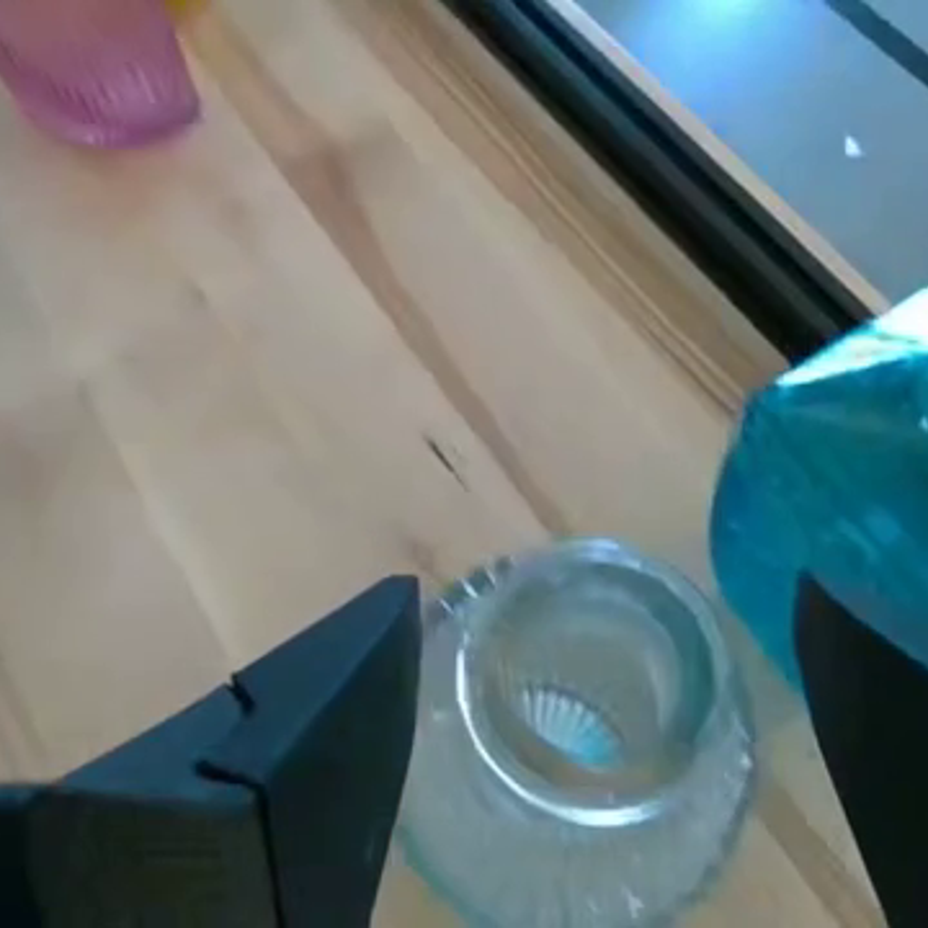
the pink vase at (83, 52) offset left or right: 15 cm left
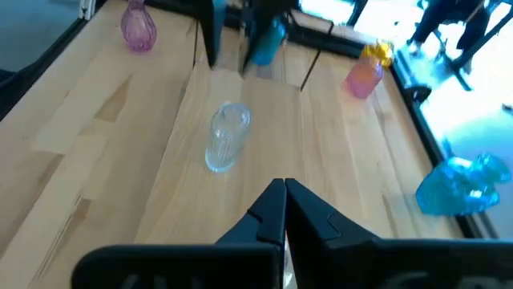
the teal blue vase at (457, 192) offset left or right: 28 cm right
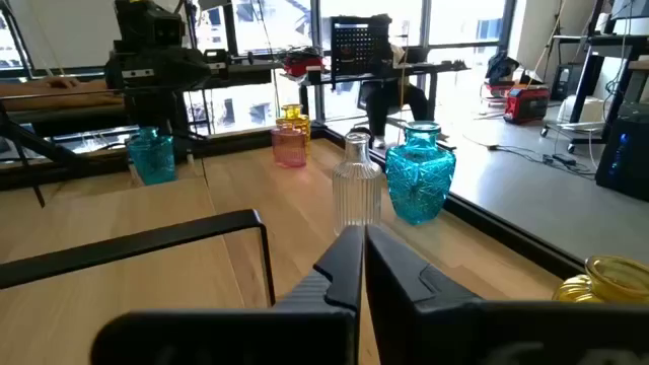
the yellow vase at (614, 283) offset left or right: 15 cm right
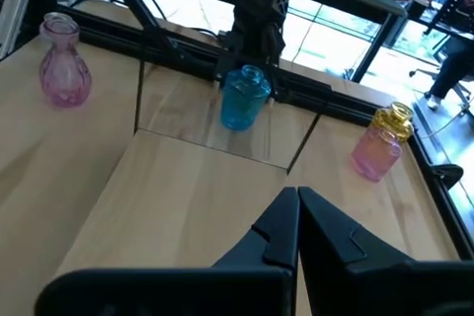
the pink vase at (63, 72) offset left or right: 27 cm left
